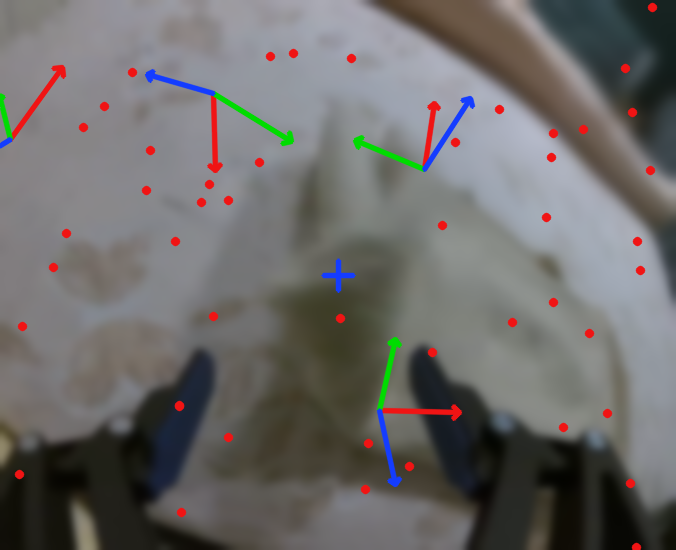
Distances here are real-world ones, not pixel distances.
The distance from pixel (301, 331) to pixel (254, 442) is 79 mm.
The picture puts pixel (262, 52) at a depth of 345 mm.
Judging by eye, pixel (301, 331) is 224 mm from the camera.
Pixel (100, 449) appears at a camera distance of 58 mm.
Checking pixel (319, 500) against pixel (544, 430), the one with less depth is pixel (319, 500).
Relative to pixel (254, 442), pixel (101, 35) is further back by 75 mm.
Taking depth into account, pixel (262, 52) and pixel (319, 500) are 446 mm apart.
